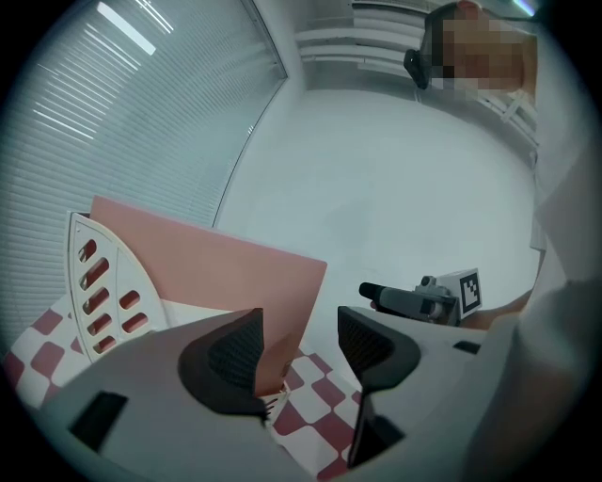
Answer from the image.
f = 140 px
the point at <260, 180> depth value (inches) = 37.7
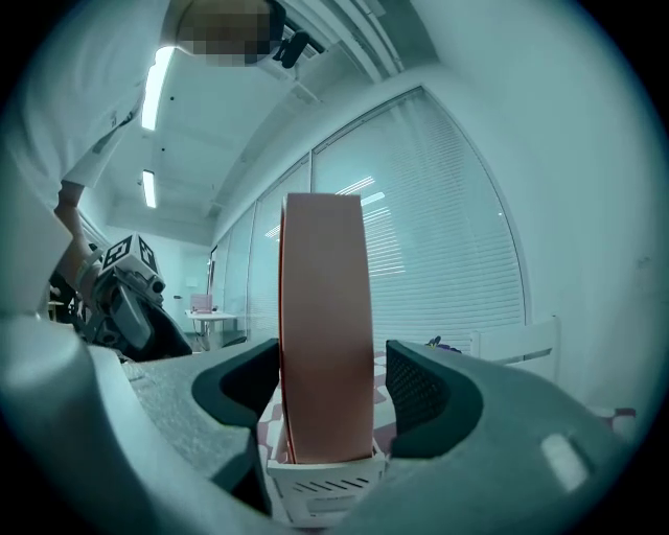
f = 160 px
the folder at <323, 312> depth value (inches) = 3.5
